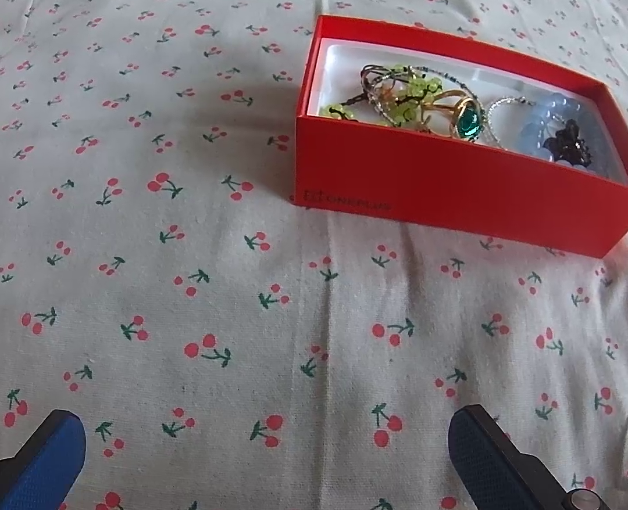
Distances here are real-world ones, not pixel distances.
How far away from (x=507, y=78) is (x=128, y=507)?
0.914ft

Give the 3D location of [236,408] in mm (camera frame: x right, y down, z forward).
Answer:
(-29, 59, 154)

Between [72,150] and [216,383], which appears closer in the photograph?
[216,383]

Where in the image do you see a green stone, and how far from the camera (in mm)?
[467,121], 182 mm

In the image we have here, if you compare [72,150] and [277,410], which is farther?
[72,150]

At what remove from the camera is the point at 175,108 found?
0.232m

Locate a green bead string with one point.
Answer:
[409, 96]

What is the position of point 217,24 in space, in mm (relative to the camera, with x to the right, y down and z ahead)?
(-68, -173, 281)

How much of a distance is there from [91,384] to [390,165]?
6.09 inches

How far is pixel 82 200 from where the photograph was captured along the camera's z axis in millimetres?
196

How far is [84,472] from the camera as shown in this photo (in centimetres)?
13.5

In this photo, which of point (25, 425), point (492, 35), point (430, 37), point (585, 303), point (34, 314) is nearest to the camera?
point (25, 425)

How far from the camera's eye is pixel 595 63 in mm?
306

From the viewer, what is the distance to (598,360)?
0.561ft

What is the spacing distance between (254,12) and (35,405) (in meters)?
0.300

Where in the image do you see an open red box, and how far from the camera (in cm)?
(455,191), 18.4 cm

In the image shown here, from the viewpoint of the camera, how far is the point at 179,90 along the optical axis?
243mm

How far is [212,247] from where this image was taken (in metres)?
0.186

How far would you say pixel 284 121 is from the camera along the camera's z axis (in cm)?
23.3

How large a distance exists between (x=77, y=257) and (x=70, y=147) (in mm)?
81
